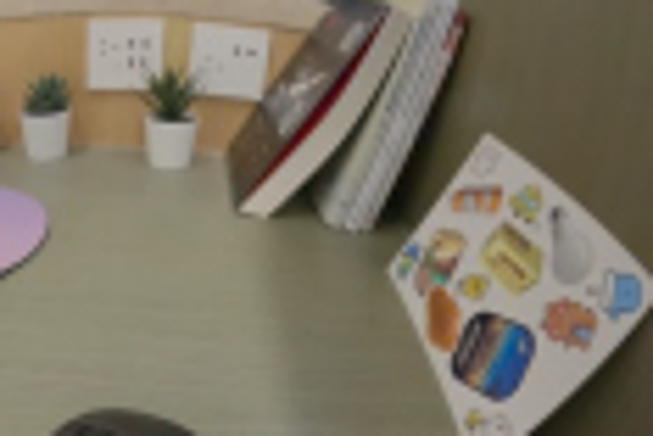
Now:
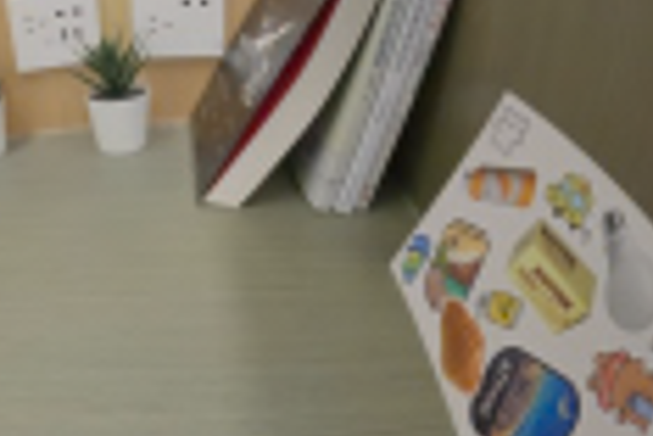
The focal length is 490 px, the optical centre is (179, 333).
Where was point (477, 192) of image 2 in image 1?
[457, 207]
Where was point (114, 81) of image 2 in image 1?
[171, 106]
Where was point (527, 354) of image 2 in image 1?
[493, 315]
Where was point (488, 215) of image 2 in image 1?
[465, 222]
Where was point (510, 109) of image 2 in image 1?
[488, 145]
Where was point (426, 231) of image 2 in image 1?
[418, 240]
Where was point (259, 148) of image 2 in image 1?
[287, 171]
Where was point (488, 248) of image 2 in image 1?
[465, 245]
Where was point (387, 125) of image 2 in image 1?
[392, 161]
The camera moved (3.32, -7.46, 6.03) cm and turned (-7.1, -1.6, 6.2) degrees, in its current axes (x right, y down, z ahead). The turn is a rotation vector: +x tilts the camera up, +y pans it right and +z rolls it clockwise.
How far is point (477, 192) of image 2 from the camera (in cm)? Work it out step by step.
Match in image 1: (457, 207)
Lens distortion: too large to triangulate
Depth by eye ≈ 23.8 cm
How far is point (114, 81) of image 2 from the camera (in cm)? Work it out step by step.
Match in image 1: (171, 106)
Lens distortion: too large to triangulate
Depth by eye ≈ 40.6 cm
